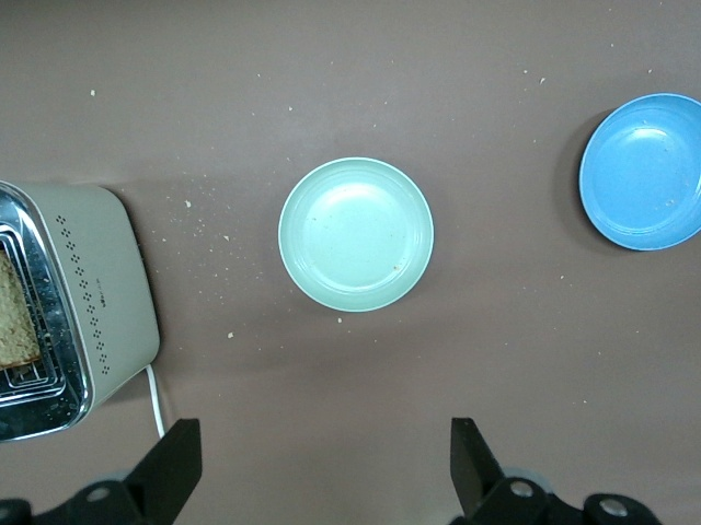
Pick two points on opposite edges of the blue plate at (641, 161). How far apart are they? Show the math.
Real size ≈ 19.2 cm
Opposite edges: (640, 97), (640, 249)
Size in pixels = 249 − 97 = 152 px
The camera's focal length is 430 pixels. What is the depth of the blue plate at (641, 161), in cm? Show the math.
Depth = focal length × real size ÷ size in pixels = 430 × 19.2 ÷ 152 = 54.3 cm
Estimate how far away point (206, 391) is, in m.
0.592
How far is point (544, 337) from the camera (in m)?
0.592
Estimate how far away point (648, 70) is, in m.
0.538
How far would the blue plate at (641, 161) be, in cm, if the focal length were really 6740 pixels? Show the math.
Depth = focal length × real size ÷ size in pixels = 6740 × 19.2 ÷ 152 = 851.4 cm
